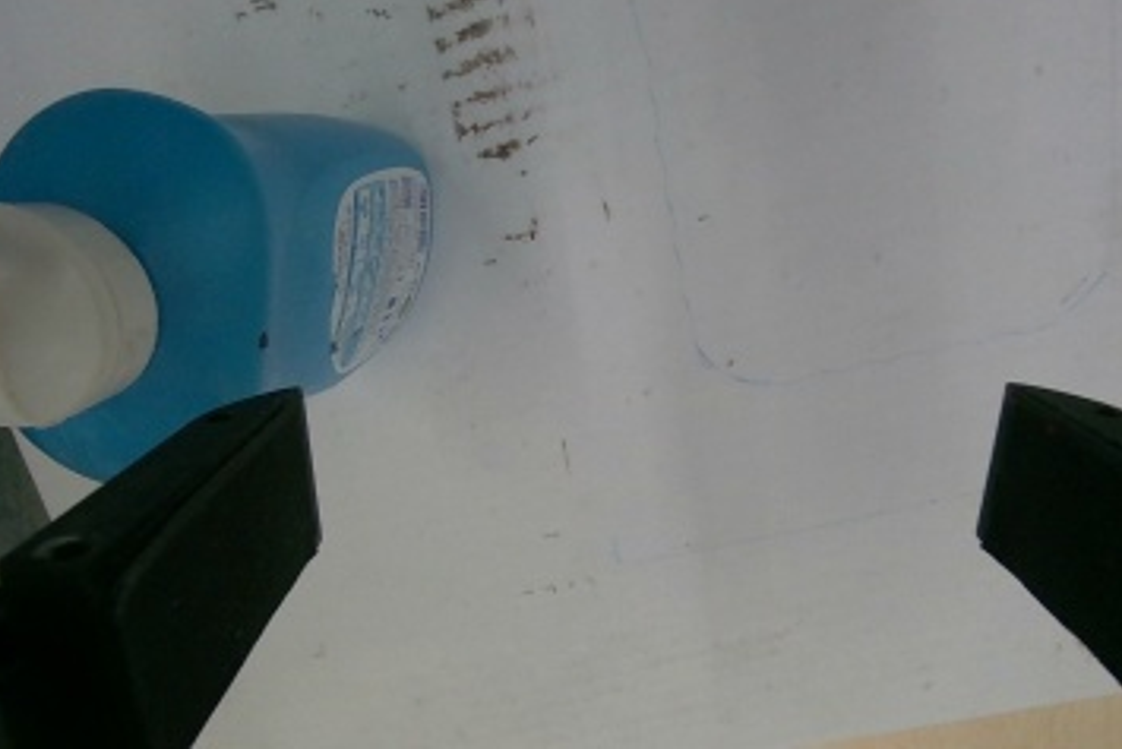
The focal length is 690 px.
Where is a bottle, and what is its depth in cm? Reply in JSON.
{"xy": [172, 270], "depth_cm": 12.0}
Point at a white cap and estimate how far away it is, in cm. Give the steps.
Location: (33, 289)
Opposite edges: (36, 207), (36, 425)
Size in pixels = 425 - 207 = 218 px
True size ≈ 3.2 cm
Depth = focal length × true size / size in pixels = 690 × 3.2 / 218 = 10.1 cm
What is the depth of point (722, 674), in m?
0.33
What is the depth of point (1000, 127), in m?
0.27
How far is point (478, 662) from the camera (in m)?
0.33
